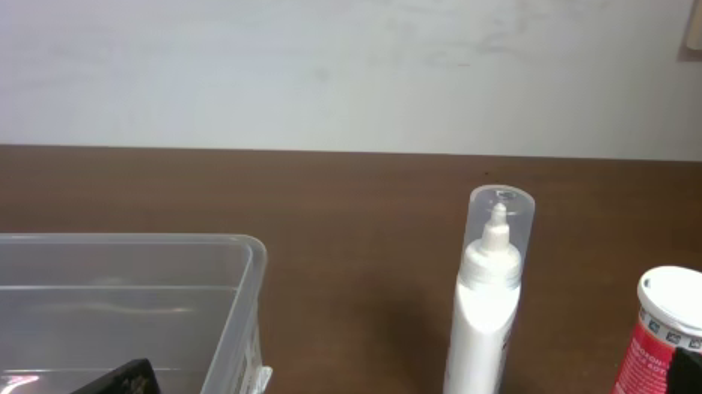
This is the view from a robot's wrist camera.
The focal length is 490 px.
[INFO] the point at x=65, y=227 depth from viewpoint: 48 centimetres.
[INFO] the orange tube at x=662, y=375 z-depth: 8 centimetres.
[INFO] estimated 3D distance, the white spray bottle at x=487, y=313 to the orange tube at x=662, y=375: 14 centimetres.
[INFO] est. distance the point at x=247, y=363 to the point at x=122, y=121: 49 centimetres.
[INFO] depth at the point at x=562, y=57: 55 centimetres.
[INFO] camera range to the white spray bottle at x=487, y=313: 22 centimetres.
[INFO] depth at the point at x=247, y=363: 25 centimetres.
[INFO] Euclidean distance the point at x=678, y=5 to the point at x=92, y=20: 66 centimetres.
